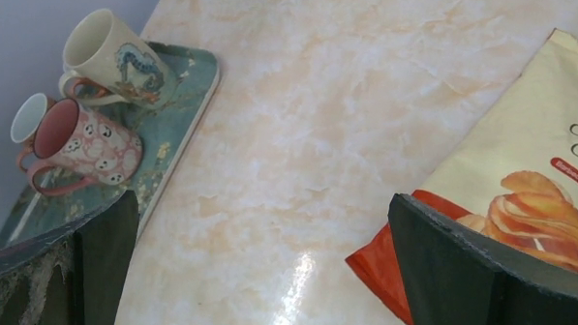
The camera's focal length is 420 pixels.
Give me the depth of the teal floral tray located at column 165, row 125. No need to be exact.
Approx. 62 centimeters

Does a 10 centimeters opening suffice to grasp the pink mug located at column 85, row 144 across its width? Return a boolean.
False

